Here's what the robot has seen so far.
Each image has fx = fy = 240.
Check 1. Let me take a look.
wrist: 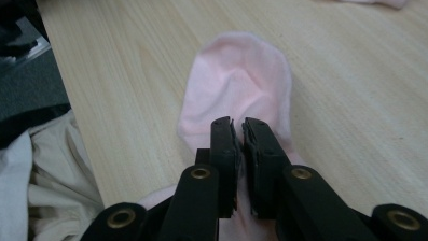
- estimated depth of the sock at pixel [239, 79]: 136 millimeters
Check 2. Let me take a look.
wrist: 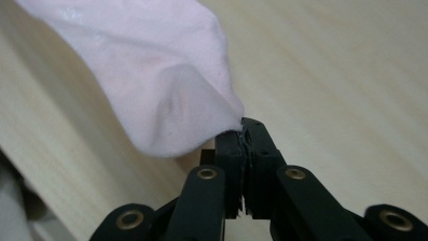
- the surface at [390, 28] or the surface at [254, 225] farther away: the surface at [390, 28]
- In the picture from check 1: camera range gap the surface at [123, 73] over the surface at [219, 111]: 47 millimeters
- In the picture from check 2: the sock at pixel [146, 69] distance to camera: 116 millimeters
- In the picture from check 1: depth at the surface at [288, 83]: 116 millimeters
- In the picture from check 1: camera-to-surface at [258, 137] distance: 86 millimeters
